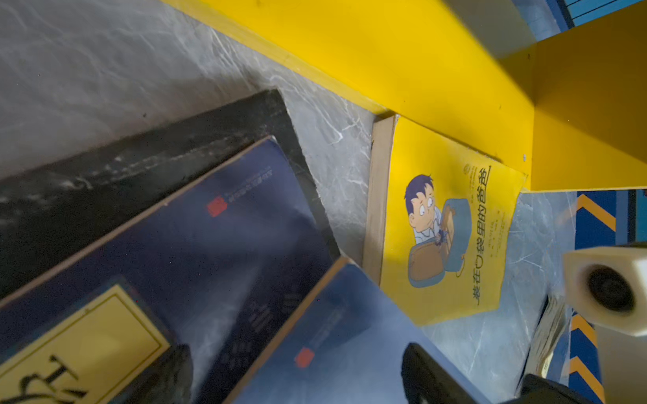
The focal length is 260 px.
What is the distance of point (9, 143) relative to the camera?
0.273 ft

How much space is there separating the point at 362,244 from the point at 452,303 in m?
0.117

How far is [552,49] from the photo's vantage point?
394mm

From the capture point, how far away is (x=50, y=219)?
0.256 ft

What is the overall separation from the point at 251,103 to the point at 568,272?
0.182m

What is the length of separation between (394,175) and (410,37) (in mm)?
106

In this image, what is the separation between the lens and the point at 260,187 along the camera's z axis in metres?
0.111

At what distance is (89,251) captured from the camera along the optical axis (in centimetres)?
7.7

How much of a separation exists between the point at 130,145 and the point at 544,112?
1.578 feet

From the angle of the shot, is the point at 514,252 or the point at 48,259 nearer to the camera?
the point at 48,259

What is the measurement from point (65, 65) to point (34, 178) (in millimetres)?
46

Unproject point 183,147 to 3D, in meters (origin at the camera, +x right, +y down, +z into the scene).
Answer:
(-0.057, -0.021, 0.104)

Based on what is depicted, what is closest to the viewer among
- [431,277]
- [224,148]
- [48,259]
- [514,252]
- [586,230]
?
[48,259]

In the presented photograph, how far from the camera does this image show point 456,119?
10.29 inches

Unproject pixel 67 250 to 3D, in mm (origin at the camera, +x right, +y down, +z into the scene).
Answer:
(-86, 15, 81)

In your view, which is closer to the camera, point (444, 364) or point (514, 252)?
point (444, 364)

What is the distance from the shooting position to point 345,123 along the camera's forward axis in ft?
0.611

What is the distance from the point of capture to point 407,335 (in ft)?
0.421

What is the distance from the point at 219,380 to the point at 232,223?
0.200 feet

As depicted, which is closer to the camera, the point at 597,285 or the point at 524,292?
the point at 597,285

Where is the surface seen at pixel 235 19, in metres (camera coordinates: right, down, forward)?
(-0.042, -0.082, 0.125)

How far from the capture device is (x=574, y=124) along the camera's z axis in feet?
1.193

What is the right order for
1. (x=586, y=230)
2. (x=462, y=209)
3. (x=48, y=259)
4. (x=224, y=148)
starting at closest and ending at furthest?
(x=48, y=259)
(x=224, y=148)
(x=462, y=209)
(x=586, y=230)
